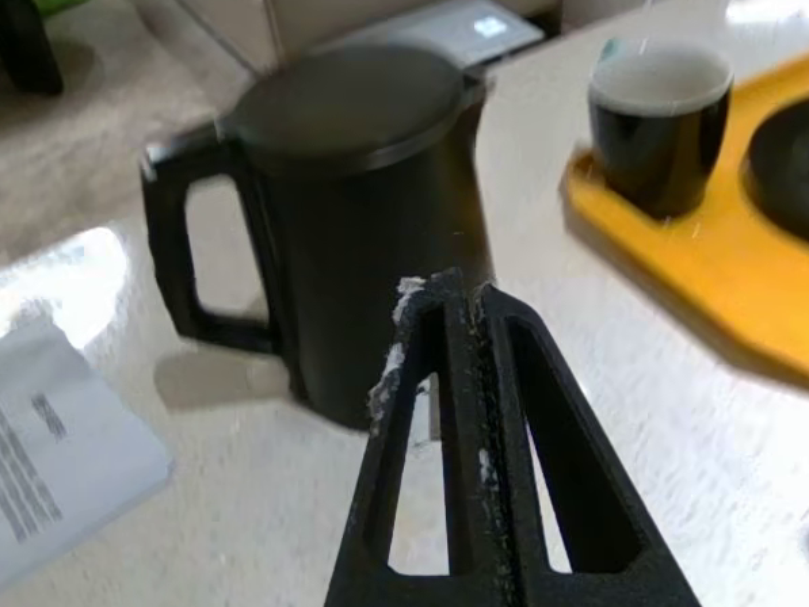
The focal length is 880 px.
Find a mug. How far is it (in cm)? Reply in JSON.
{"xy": [661, 79], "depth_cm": 60.7}
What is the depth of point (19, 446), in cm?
54.6
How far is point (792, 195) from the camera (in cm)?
60.0
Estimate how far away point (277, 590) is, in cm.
45.7
